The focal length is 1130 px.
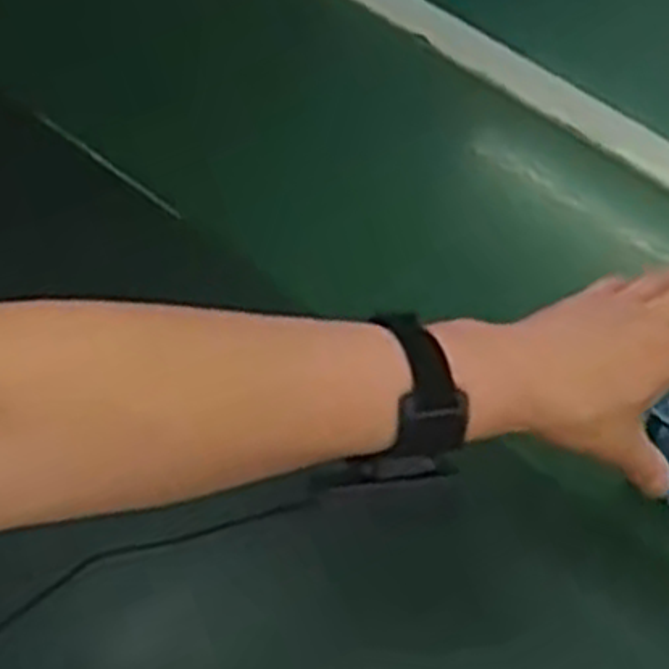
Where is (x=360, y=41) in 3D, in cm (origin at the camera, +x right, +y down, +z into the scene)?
(2.3, -28.5, 108.0)

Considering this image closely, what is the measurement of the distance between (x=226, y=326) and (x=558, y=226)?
2.442ft

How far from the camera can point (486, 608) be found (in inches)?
28.91

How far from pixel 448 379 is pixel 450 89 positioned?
0.65 meters

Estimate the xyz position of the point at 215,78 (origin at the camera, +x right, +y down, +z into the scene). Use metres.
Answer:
(-0.118, -0.255, 1.125)

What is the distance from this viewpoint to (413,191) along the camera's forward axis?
1.18 metres

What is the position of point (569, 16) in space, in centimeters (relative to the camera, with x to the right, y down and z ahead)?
(21.9, -29.7, 101.4)

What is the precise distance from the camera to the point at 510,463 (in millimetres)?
732

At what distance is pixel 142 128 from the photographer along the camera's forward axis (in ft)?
3.81

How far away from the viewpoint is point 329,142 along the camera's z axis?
1.17m

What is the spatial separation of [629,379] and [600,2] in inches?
22.53

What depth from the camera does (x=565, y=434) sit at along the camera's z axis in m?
0.54

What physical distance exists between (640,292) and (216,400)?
0.27 metres

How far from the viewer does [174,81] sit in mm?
1134

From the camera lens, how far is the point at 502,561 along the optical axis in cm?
73.4

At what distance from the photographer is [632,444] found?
22.52 inches
